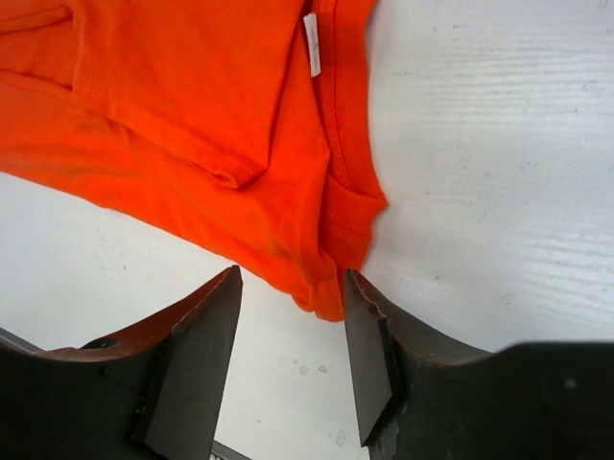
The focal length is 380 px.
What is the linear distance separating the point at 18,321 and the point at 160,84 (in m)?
0.366

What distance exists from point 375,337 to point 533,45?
15.1 cm

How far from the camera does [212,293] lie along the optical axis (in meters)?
0.112

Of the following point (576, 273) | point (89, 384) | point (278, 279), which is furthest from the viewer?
point (278, 279)

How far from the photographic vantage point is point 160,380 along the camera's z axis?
0.069 metres

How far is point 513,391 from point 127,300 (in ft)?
1.128

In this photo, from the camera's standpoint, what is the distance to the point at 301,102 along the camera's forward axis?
20.0 centimetres

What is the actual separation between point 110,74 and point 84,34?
0.030 meters

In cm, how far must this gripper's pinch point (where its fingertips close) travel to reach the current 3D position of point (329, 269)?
4.9

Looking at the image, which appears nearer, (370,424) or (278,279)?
(370,424)

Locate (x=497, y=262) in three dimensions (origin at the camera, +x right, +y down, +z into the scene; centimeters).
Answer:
(9.4, 1.3, 18.5)

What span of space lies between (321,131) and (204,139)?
7.7 cm

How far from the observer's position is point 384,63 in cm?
18.8

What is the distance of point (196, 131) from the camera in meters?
0.235

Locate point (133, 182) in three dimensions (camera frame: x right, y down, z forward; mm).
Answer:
(-129, -39, 277)

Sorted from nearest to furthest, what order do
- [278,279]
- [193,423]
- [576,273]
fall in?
[193,423]
[576,273]
[278,279]

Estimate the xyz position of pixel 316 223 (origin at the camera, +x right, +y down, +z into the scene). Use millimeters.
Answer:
(4, -6, 191)

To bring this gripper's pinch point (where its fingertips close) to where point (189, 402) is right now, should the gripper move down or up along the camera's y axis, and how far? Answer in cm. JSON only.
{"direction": "down", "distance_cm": 2.2}

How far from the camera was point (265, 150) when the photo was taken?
0.714 ft

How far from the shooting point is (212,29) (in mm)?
210

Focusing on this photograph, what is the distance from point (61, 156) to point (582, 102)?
1.152 ft

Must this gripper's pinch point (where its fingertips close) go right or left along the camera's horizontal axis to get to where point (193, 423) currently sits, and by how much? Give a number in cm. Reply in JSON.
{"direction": "left", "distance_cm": 2.1}

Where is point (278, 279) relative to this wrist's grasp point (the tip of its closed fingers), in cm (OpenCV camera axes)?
(-1.1, 0.9, 7.5)

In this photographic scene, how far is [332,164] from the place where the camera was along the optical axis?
0.207 meters

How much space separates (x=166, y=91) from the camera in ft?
0.778

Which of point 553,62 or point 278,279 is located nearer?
point 553,62
